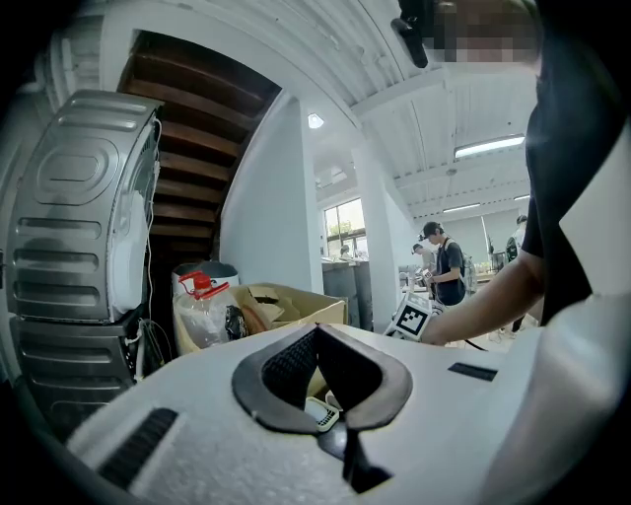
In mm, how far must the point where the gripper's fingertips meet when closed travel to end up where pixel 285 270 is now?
828

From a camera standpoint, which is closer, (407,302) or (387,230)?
(407,302)

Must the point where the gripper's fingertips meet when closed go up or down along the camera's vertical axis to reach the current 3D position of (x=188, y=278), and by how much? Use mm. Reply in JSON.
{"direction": "down", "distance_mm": 60}

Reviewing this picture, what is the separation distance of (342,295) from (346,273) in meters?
0.185

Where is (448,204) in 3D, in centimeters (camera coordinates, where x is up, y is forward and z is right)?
(142.5, 359.3, 410.2)

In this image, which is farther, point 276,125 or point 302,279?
point 276,125

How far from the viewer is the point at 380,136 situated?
5.505ft

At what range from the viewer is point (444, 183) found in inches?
108.86

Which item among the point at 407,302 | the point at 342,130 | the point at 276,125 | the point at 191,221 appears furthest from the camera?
the point at 191,221

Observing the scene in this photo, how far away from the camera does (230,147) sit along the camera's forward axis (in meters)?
1.133

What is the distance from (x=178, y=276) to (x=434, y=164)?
3922 millimetres

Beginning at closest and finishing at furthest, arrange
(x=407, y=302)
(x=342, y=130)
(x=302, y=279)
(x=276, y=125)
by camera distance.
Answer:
(x=407, y=302)
(x=302, y=279)
(x=276, y=125)
(x=342, y=130)

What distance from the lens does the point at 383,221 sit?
4.431 ft

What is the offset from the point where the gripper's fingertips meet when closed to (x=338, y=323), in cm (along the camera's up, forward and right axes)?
(-23.5, 44.2, 8.4)

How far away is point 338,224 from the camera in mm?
4527

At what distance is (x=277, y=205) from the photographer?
3.263ft

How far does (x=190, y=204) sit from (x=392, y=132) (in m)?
2.714

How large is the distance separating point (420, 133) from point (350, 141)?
3.688ft

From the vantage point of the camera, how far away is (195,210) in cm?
142.4

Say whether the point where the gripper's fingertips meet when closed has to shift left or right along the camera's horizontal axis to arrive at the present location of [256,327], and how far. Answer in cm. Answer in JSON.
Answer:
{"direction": "left", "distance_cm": 28.4}

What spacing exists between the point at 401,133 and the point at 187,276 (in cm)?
266.3

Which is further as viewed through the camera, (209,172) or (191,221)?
(191,221)

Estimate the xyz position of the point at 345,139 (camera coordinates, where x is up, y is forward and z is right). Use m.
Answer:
(1.269, 1.448, 0.342)

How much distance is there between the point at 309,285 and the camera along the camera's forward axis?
2.549 feet

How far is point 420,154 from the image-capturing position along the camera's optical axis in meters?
1.926

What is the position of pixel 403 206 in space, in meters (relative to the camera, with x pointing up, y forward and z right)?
(1.256, 3.787, 2.513)

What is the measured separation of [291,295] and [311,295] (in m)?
0.144
